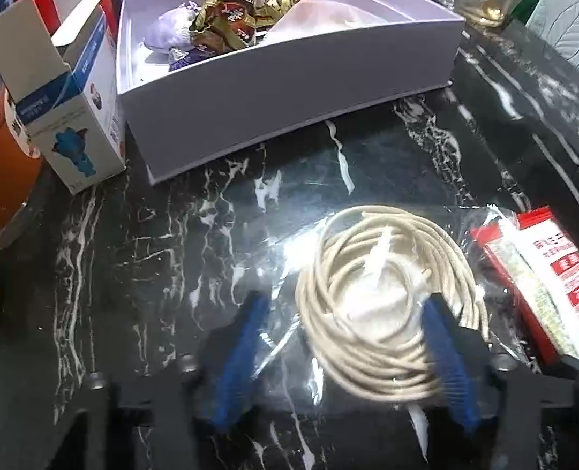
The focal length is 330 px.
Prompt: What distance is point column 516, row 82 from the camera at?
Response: 8.7 inches

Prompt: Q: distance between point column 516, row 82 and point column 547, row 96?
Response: 1.3 inches

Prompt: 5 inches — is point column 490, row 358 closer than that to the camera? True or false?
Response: true

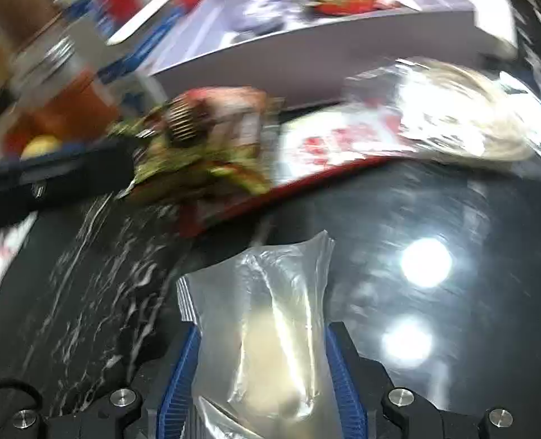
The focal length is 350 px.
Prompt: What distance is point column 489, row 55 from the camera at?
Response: 8.2 inches

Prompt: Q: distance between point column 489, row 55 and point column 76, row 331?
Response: 13.6 inches

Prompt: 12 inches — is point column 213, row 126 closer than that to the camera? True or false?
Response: true

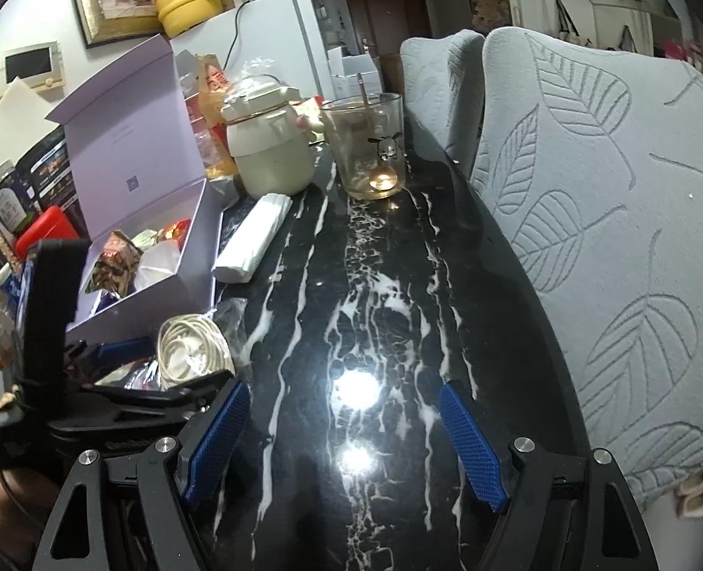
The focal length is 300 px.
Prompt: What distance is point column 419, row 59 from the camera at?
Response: 23.0 inches

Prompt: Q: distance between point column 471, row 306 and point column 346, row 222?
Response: 6.2 inches

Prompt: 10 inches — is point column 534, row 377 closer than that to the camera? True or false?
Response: true

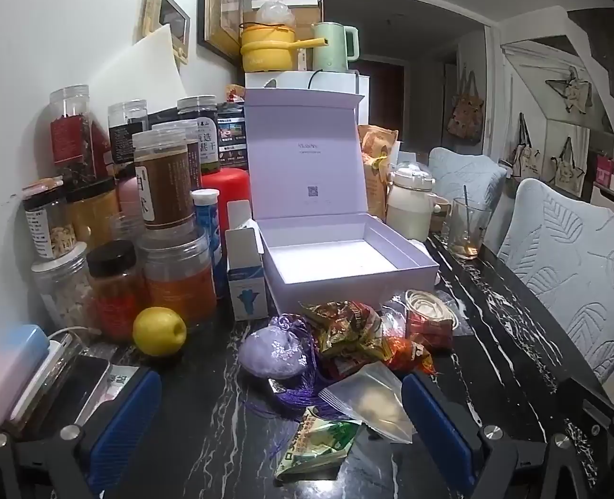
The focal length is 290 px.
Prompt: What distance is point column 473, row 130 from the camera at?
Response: 76.1 inches

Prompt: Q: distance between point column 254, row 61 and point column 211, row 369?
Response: 45.4 inches

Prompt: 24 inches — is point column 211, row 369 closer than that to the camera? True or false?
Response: true

